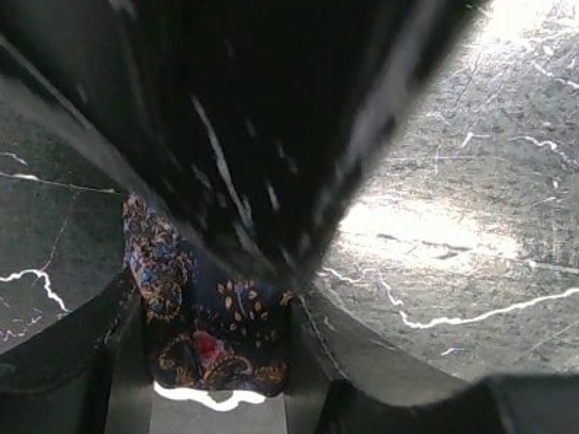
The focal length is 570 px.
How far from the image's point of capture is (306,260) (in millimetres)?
81

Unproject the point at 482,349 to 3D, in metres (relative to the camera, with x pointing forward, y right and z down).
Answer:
(0.171, 0.055, 0.038)

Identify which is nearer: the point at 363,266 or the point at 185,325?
the point at 185,325

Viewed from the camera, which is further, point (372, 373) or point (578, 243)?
point (578, 243)

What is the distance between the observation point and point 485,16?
5.42 inches

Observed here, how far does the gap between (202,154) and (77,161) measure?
0.087 metres

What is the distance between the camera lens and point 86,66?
2.33 inches

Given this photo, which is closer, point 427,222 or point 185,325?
point 185,325

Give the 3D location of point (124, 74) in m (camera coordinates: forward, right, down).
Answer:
(0.060, -0.018, -0.016)

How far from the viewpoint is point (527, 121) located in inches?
5.81

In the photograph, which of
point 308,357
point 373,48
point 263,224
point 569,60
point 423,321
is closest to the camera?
point 373,48

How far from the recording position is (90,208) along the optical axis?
147 millimetres

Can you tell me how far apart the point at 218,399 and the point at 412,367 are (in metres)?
0.103

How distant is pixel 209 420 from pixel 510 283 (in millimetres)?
97

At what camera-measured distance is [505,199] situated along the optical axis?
0.155 metres

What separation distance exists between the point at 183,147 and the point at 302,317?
0.169 ft

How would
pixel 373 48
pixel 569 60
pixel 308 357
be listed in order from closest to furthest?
pixel 373 48, pixel 308 357, pixel 569 60

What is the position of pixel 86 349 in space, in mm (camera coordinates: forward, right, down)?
(82, -30, 20)

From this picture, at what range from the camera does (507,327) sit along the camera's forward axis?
169 mm

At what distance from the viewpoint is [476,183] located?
0.153m

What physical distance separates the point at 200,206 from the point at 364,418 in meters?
0.033

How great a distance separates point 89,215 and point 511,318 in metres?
0.122

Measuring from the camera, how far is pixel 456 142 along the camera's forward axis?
148 mm
